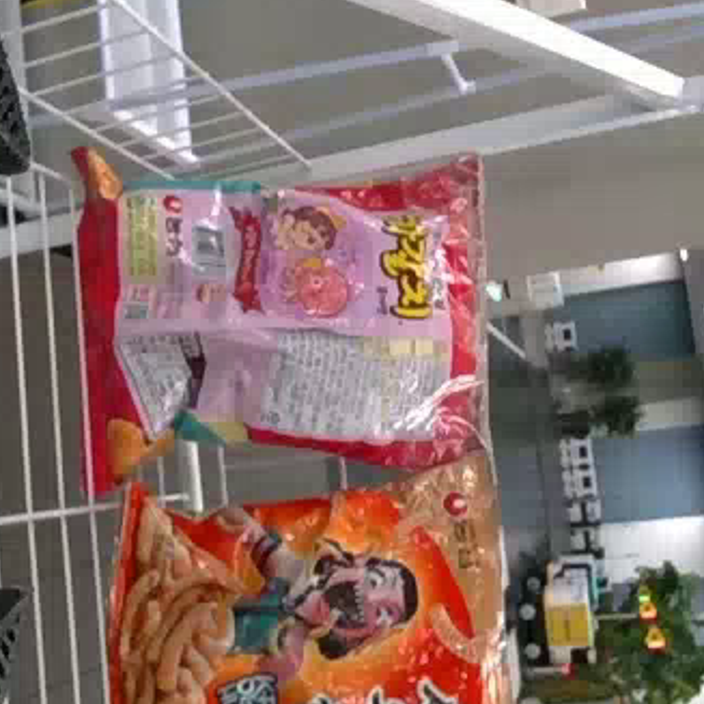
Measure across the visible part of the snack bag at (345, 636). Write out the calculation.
Physical size ~ 19.8 cm
Endpoints: (110, 659), (500, 621)
Size in the image = sqrt((500 - 110)**2 + (659 - 621)**2) = 392 px
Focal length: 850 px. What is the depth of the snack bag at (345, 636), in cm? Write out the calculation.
Depth = focal length * physical size / size in the image = 850 * 19.8 / 392 = 42.9 cm
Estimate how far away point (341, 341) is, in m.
0.421
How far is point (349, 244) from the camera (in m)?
0.432
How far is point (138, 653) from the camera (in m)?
0.408
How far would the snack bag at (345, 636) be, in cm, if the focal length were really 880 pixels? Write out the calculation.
Depth = focal length * physical size / size in the image = 880 * 19.8 / 392 = 44.4 cm
